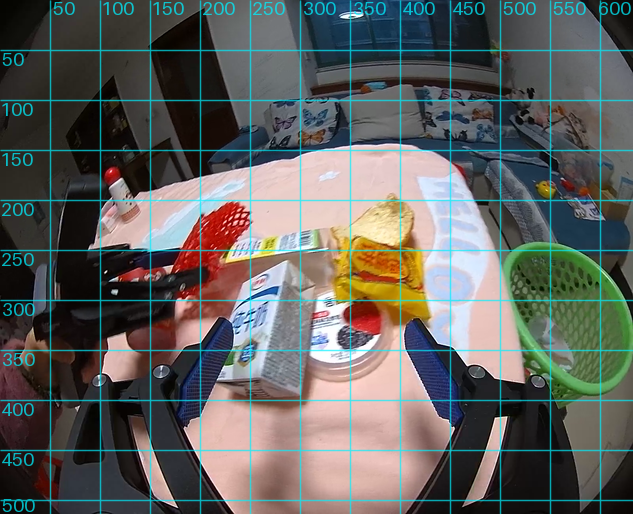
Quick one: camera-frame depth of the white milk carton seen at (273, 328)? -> roughly 161 mm
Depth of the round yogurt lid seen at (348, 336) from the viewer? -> roughly 193 mm
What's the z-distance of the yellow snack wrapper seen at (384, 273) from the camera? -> roughly 207 mm
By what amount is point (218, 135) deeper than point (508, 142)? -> roughly 1037 mm
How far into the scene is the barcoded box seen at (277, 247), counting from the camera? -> roughly 241 mm
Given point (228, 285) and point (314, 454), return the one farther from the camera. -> point (228, 285)
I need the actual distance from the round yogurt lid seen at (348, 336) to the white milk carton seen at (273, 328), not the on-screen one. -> roughly 67 mm
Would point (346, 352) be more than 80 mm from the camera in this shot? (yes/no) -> yes
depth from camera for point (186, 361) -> roughly 79 mm
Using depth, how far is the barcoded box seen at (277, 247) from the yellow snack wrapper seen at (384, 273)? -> roughly 106 mm
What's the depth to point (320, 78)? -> roughly 2152 mm
